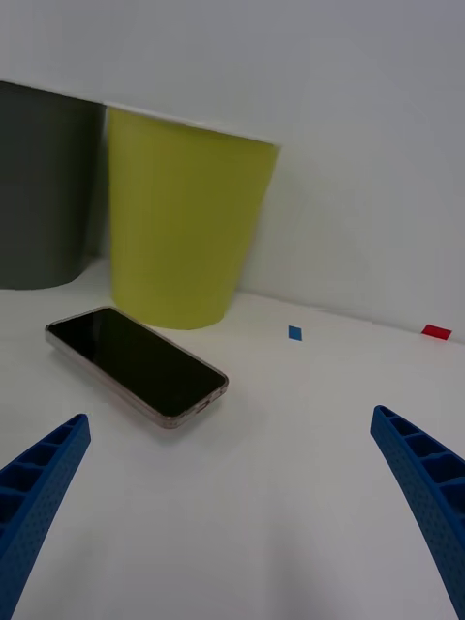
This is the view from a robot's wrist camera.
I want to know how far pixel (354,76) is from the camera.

46.9 centimetres

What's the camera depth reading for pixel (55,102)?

37.6 centimetres

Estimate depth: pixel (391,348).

54.9 centimetres

